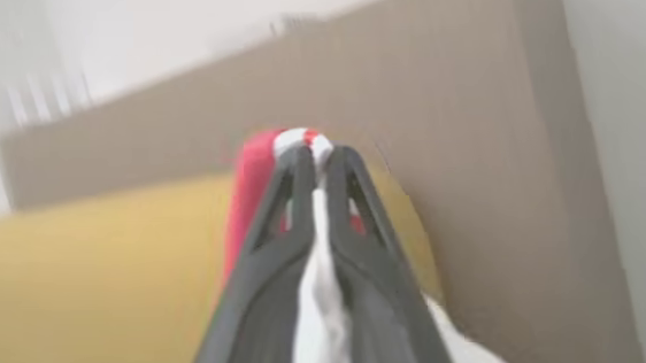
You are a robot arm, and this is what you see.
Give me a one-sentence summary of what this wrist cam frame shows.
A blurry view of dark gripper fingers around a white and red item, with a rounded yellow object and a beige-brown panel behind.

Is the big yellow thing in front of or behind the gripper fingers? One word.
Behind

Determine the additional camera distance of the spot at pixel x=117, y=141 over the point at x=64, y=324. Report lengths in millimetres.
Around 366 mm

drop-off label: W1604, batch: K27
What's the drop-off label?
It's W1604

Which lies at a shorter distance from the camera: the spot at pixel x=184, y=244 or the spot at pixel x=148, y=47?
The spot at pixel x=184, y=244

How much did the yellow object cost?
Can't tell its price from a photo.

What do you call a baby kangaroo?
A joey

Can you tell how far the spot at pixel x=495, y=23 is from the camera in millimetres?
Around 714 mm

